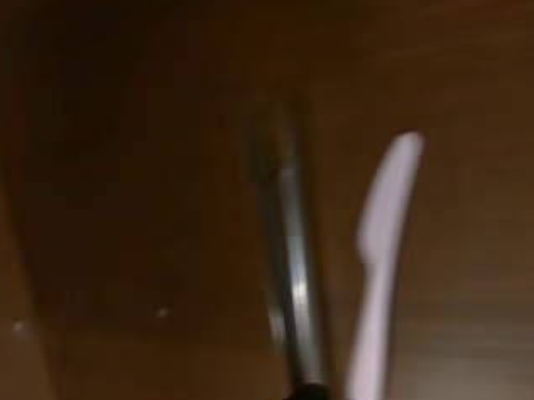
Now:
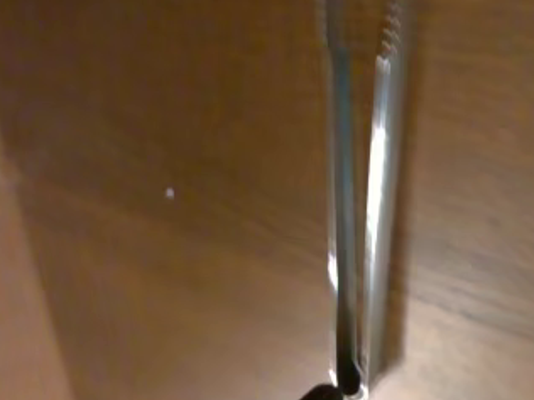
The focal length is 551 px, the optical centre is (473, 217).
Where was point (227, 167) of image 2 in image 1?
[198, 280]
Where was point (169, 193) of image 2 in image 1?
[162, 312]
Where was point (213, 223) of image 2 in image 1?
[193, 328]
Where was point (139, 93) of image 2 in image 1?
[133, 239]
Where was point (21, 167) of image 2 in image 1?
[46, 324]
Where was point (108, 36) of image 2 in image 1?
[110, 202]
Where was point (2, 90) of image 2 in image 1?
[33, 263]
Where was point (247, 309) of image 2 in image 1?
[224, 395]
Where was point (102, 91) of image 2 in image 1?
[107, 245]
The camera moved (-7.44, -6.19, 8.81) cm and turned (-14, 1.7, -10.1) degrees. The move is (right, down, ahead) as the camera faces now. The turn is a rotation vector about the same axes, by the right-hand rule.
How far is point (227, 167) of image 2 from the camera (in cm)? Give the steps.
Match in image 1: (198, 280)
Lens distortion: small
Corrected for the turn = (198, 280) rotated by (14, -1.7, 10.1) degrees = (179, 93)
Disparity in y = 93 - 167 = -74 px
Pixels from centre = 93 - 217 = -124 px
Depth = (focal length * move down - pixels from centre * move ahead) / disparity = (551 * (-6.19) - (-124) * 8.81) / (-74) = (-3410.69 - (-1092.44)) / (-74) = -2318.25 / (-74) = 31.3 cm
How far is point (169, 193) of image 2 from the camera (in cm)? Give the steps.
Match in image 1: (162, 312)
Lens distortion: small
Corrected for the turn = (162, 312) rotated by (14, -1.7, 10.1) degrees = (140, 119)
Disparity in y = 119 - 193 = -74 px
Pixels from centre = 119 - 217 = -98 px
Depth = (focal length * move down - pixels from centre * move ahead) / disparity = (551 * (-6.19) - (-98) * 8.81) / (-74) = (-3410.69 - (-863.38)) / (-74) = -2547.31 / (-74) = 34.4 cm
